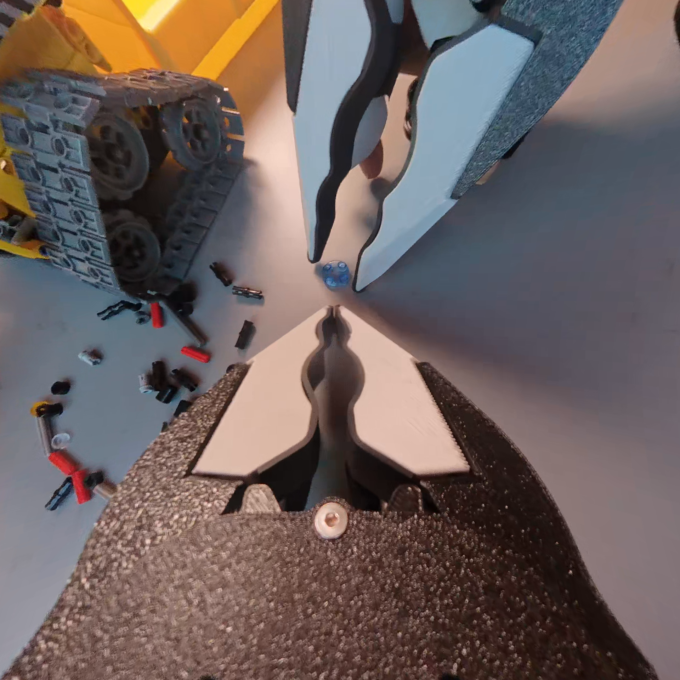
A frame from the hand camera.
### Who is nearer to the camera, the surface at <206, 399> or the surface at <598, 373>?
The nearer one is the surface at <206, 399>.

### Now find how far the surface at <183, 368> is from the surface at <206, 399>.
Roughly 8.9 cm.

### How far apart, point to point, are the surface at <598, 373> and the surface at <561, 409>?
About 2.5 cm, straight-line.

